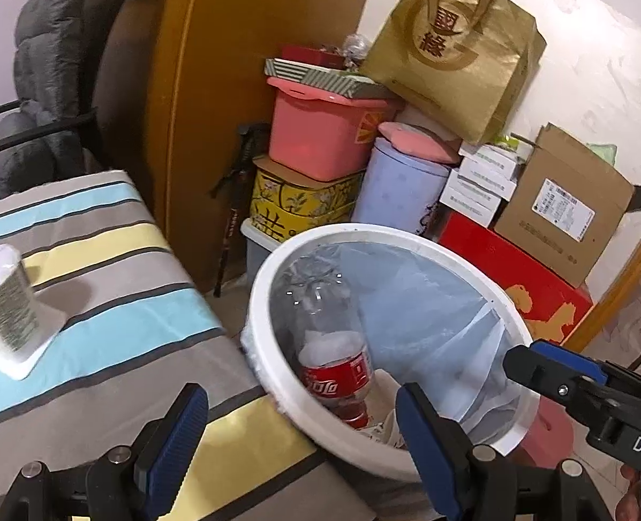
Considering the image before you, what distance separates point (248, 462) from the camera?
142 mm

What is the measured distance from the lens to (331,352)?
259 millimetres

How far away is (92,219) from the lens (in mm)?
267

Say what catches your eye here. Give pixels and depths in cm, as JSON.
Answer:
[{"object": "striped bed", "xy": [105, 301], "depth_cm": 19.6}]

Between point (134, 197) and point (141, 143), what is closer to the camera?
point (134, 197)

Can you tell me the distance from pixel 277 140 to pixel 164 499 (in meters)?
0.746

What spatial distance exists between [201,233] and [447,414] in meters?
0.674

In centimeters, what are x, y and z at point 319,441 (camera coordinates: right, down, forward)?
(0.0, 9.4, 15.3)

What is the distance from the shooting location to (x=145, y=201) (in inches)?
24.88

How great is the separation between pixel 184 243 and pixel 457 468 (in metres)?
0.768

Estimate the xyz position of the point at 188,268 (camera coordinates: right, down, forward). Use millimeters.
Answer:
(-335, 15, 794)

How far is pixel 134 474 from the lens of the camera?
0.190 feet

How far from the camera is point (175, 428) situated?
0.257 ft

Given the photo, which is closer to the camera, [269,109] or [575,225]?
[575,225]

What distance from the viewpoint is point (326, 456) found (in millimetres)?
157

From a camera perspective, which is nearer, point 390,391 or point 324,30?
point 390,391

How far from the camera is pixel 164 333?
191 mm

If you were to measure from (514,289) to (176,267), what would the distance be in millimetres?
671
